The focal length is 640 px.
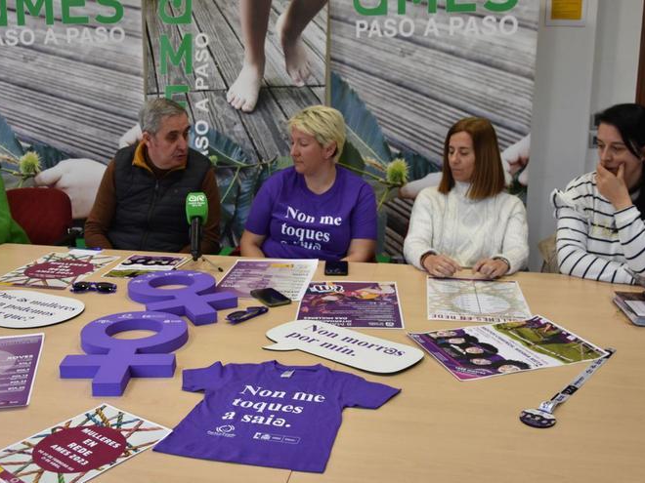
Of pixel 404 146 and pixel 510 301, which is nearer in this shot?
pixel 510 301

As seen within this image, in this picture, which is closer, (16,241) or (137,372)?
(137,372)

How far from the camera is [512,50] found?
3324mm

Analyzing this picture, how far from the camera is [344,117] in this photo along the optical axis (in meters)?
3.58

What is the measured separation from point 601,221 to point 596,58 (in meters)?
1.57

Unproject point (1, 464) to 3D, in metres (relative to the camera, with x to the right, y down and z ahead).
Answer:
(-0.54, 0.38, 1.05)

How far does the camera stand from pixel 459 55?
3.40 metres

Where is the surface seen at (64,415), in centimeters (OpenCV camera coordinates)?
(-50, 34, 123)

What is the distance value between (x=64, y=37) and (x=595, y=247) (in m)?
3.18

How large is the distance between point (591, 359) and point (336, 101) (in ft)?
7.73

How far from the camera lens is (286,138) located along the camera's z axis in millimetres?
3641

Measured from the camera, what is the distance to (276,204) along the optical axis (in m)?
2.85

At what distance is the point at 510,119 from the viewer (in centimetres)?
339

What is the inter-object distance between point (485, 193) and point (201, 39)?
6.37 ft

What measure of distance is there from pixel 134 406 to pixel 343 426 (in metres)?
0.42

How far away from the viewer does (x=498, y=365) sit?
1.47 meters

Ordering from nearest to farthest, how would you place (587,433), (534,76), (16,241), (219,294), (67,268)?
(587,433) < (219,294) < (67,268) < (16,241) < (534,76)

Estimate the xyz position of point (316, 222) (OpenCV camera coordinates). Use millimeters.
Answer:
(-28, -80, 2761)

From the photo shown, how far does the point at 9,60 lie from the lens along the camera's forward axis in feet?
12.7

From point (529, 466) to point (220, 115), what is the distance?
9.66ft

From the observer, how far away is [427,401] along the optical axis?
4.28ft

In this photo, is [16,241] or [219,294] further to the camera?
[16,241]

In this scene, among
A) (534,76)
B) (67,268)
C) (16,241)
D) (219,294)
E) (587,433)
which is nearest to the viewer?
(587,433)
